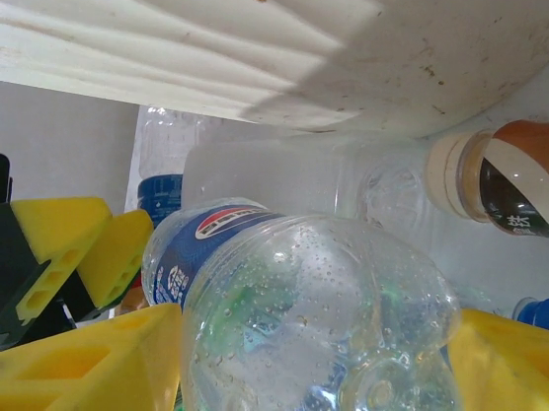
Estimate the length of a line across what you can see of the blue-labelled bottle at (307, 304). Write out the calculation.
Real size ≈ 6.6 cm
Endpoints: (182, 304), (457, 304)
Size in the image = 457 - 182 = 275 px
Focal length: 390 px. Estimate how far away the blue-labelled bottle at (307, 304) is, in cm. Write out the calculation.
Depth = focal length × real size / size in the image = 390 × 6.6 / 275 = 9.4 cm
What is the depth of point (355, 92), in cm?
12.9
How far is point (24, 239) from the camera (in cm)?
17.6
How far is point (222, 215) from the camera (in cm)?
11.9
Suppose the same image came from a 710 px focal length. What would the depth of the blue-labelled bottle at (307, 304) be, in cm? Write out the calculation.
Depth = focal length × real size / size in the image = 710 × 6.6 / 275 = 17.0 cm
